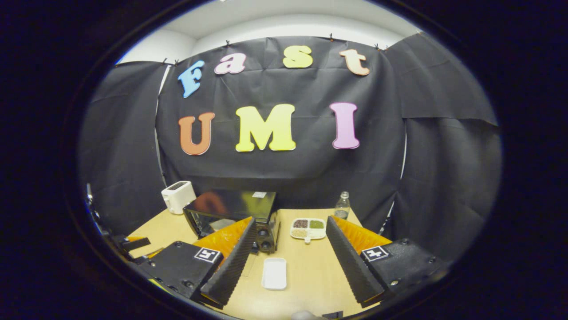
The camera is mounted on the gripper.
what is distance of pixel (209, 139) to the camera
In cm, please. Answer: 77.3
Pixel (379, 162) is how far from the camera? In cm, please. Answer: 70.8
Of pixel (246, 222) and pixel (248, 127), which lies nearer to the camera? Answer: pixel (246, 222)
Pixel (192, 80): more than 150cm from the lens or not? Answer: no
